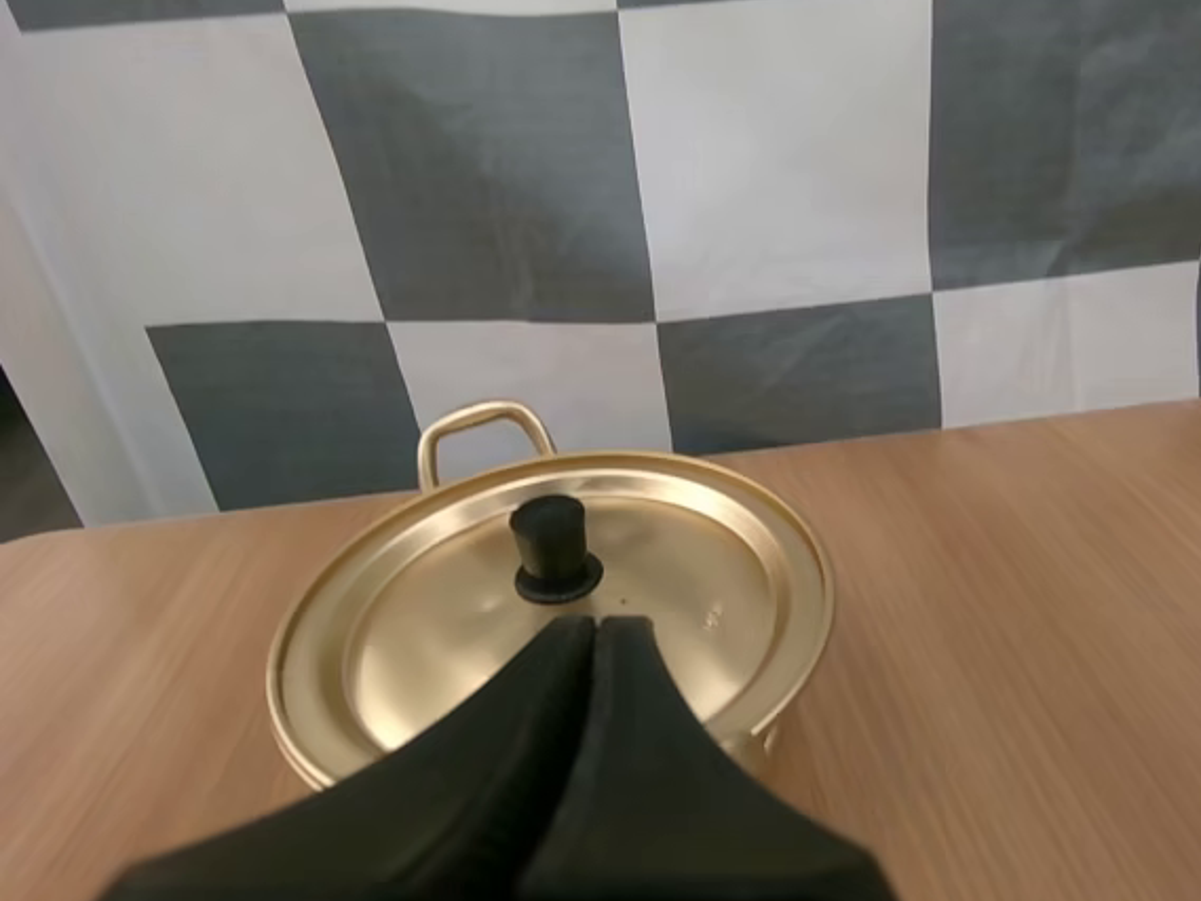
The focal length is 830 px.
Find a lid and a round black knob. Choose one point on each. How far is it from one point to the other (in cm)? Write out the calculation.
Lid: pixel (448, 585), depth ≈ 27.6 cm
Round black knob: pixel (556, 574), depth ≈ 25.9 cm
Offset across the image ≈ 4.0 cm
Depth offset = 27.6 − 25.9 = 1.7 cm
Straight-line distance = √(offset across the image² + depth offset²) = √(4.0² + 1.7²) = 4.3 cm
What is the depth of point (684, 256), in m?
0.440
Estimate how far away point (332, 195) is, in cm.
43.3
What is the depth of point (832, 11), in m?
0.409
